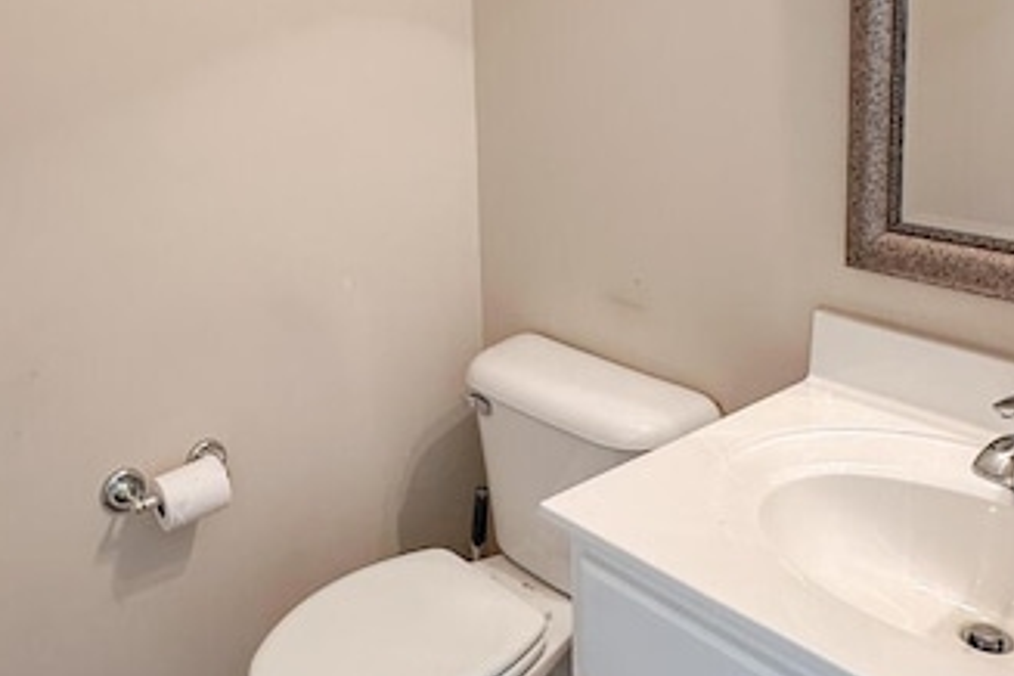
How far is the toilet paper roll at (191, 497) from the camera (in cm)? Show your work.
Endpoints: (151, 511), (229, 473)
True size ~ 13.6 cm
Apparent size = sqrt((229 - 151)**2 + (511 - 473)**2) = 87 px
Focal length ~ 1090 px
Distance = focal length * true size / apparent size = 1090 * 13.6 / 87 = 170.4 cm
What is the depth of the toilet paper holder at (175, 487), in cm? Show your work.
Endpoints: (101, 509), (229, 466)
True size ~ 21.2 cm
Apparent size = sqrt((229 - 101)**2 + (509 - 466)**2) = 135 px
Distance = focal length * true size / apparent size = 1090 * 21.2 / 135 = 171.2 cm
